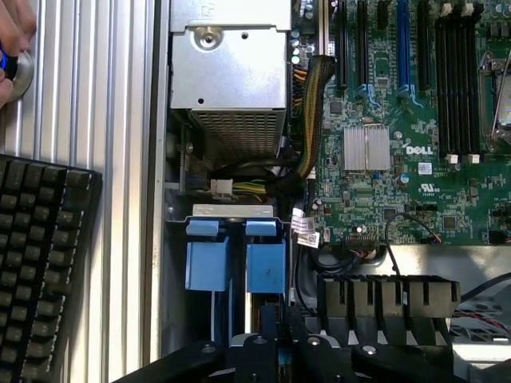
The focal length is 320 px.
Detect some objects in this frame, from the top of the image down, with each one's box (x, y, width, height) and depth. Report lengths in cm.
1. green motherboard: [313, 0, 198, 246], 29.7 cm
2. silver metal power supply: [171, 0, 120, 163], 16.8 cm
3. black cable bundle: [265, 56, 70, 139], 23.3 cm
4. silver heatsink: [343, 124, 47, 47], 30.0 cm
5. black keyboard: [0, 155, 101, 228], 29.9 cm

